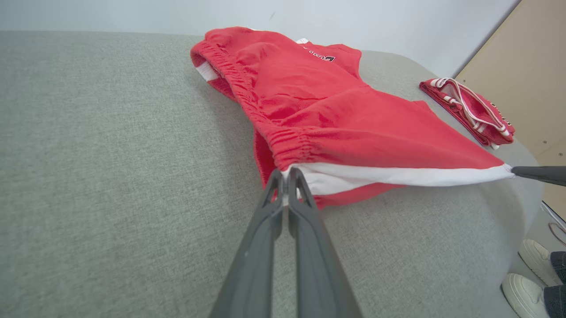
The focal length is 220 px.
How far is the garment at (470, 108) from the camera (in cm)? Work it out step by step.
Real size ≈ 15.0 cm
Edge pixels: (437, 78), (508, 143)
Apparent size = √((508 − 437)² + (143 − 78)²) = 96 px
Depth = focal length × real size ÷ apparent size = 220 × 15.0 ÷ 96 = 34.4 cm
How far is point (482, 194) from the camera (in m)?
0.263
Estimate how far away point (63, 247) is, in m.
0.102
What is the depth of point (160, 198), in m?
0.131
